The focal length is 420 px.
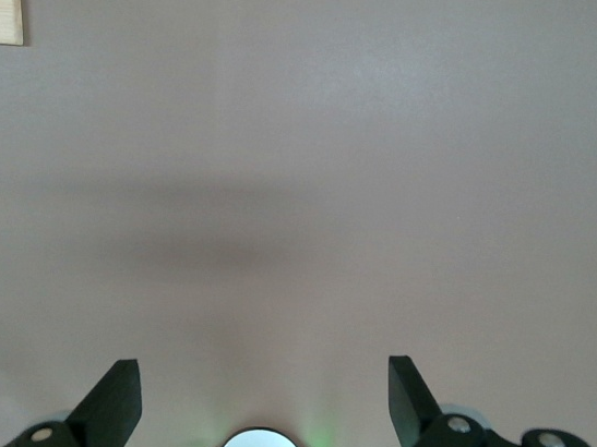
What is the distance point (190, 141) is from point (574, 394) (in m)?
0.741

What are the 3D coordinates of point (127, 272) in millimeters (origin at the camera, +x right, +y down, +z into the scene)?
(-275, 78, 674)

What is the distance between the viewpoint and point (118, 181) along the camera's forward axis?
0.639 meters

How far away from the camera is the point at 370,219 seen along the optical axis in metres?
0.644

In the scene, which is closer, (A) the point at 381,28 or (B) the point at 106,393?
(B) the point at 106,393

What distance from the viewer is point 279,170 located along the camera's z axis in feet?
2.065

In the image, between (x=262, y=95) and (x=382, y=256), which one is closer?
(x=262, y=95)

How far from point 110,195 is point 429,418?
629mm

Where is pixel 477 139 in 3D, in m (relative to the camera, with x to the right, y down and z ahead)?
(0.260, -0.123, 0.610)

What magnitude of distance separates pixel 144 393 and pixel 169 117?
1.536 ft

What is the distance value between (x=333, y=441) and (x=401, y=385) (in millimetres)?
689

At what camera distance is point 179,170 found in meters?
0.633

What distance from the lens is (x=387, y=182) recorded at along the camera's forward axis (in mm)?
629

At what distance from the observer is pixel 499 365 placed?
0.696 m

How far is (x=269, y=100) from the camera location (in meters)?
0.605

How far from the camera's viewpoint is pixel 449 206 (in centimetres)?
63.6

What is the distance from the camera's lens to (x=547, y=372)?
2.282 feet

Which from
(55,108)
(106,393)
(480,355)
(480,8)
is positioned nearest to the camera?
(106,393)

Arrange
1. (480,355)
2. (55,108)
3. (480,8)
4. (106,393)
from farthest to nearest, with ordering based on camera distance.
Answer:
(480,355)
(55,108)
(480,8)
(106,393)

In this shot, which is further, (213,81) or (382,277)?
(382,277)

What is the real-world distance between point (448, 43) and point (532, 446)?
591 millimetres

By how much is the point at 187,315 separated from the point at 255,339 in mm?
119

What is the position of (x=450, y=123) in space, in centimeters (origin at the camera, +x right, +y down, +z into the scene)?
(21.9, -14.4, 60.6)
